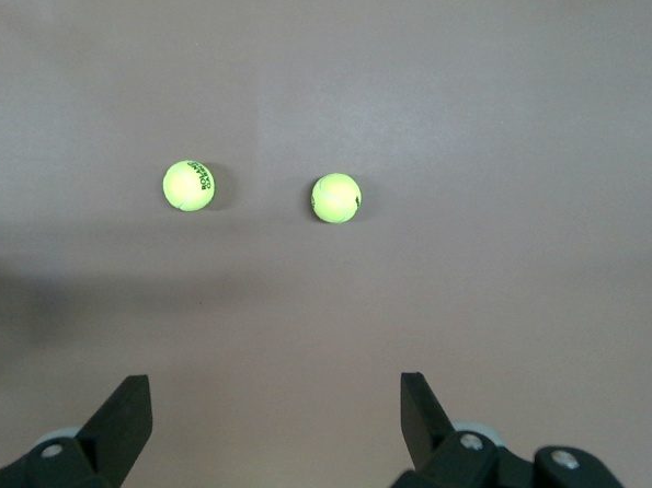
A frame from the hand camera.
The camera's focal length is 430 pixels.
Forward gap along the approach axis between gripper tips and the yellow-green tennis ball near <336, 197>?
Roughly 16.0 inches ahead of the tips.
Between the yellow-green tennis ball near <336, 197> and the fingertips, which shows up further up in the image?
In the image, the yellow-green tennis ball near <336, 197> appears further up.
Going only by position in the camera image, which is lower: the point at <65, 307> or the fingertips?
The fingertips are lower in the camera image.
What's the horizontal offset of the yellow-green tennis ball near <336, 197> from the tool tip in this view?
Roughly 2.3 inches right for the yellow-green tennis ball near <336, 197>.
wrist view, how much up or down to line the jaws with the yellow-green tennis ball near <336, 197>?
2.1 inches up relative to the gripper axis.
